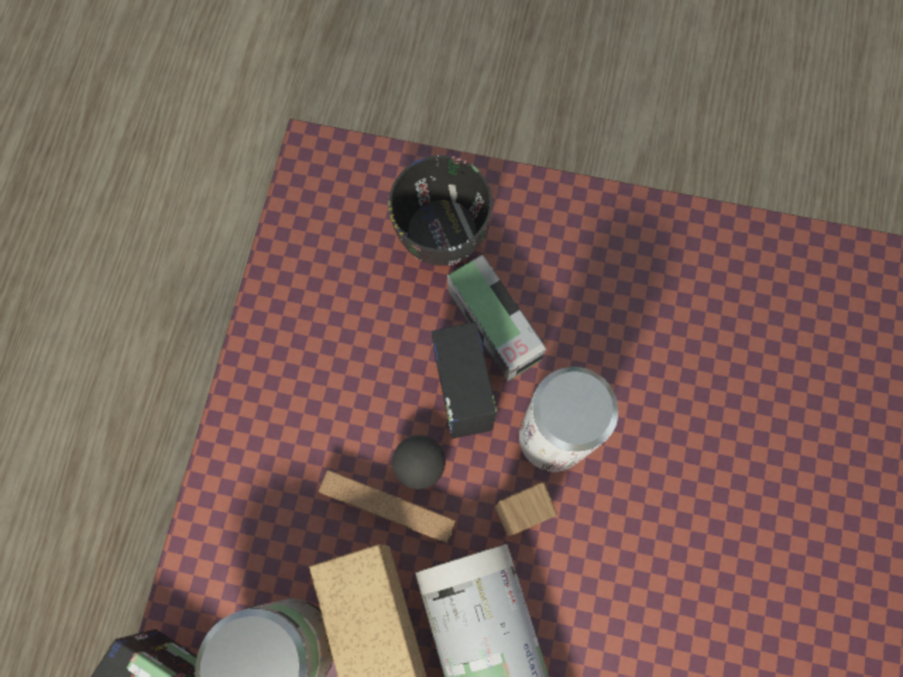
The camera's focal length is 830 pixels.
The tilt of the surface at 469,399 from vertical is 90 degrees.
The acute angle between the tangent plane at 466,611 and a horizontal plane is 12 degrees.
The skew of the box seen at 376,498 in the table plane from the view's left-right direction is 21 degrees.
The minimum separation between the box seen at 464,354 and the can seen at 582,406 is 2.0cm.
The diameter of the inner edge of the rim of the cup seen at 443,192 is 7.3cm.
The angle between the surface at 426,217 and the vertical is 90 degrees.
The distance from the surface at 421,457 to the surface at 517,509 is 8.6cm.
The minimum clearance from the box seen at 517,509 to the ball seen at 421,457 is 4.5cm.
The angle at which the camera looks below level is 75 degrees.
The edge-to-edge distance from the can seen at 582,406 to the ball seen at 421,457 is 5.8cm.
